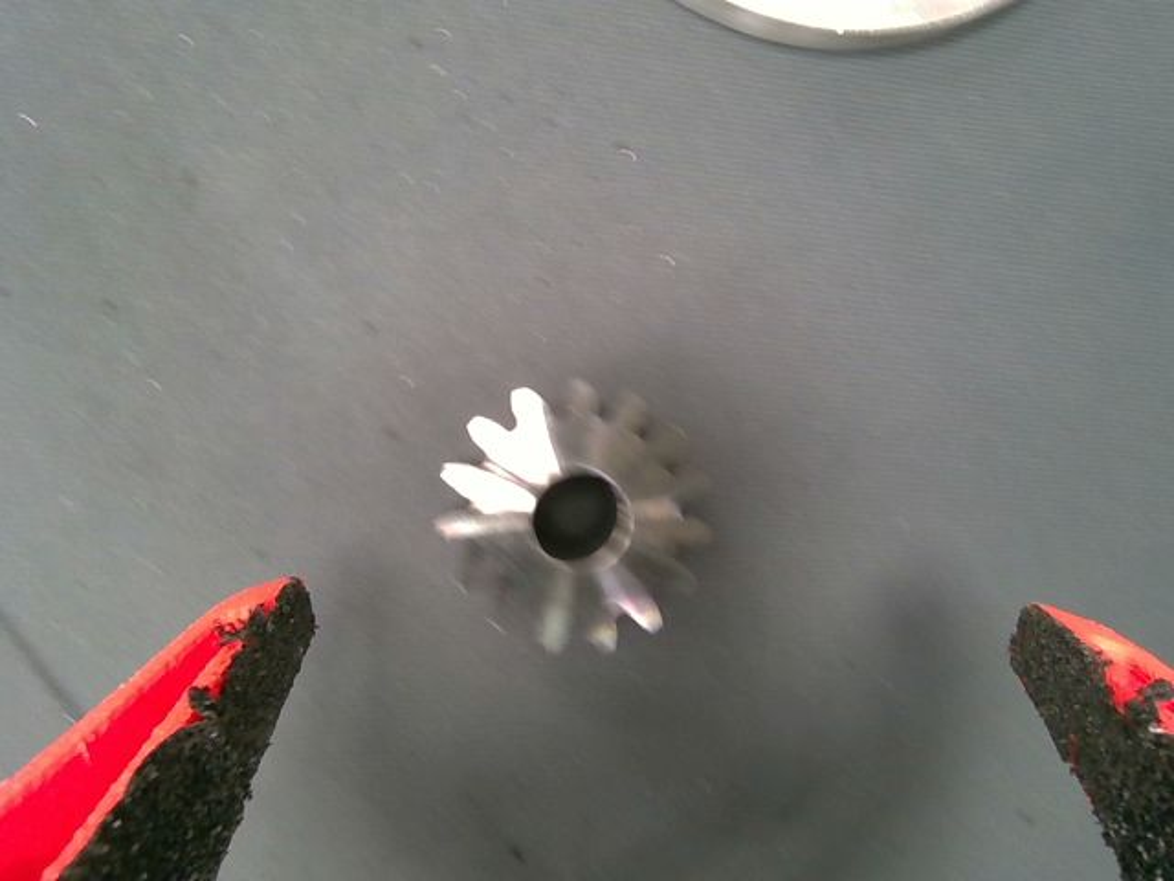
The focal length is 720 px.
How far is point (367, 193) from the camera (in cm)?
12.1
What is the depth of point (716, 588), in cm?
13.0
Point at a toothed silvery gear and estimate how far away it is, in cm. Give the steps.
Pixel: (576, 494)
Edges: (468, 428), (673, 585)
Size in pixels = sqrt((673 - 468)**2 + (585 - 428)**2) = 258 px
Actual size ~ 3.8 cm
Distance from the camera = focal length * actual size / size in pixels = 720 * 3.8 / 258 = 10.6 cm
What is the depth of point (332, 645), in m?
0.122
